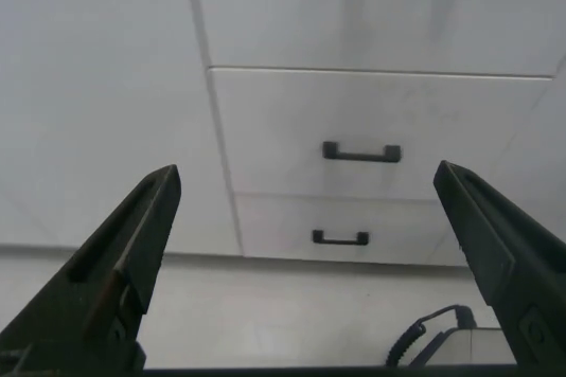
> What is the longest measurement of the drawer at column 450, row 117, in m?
It measures roughly 0.366 m.
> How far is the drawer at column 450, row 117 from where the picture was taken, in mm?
It's about 412 mm away.
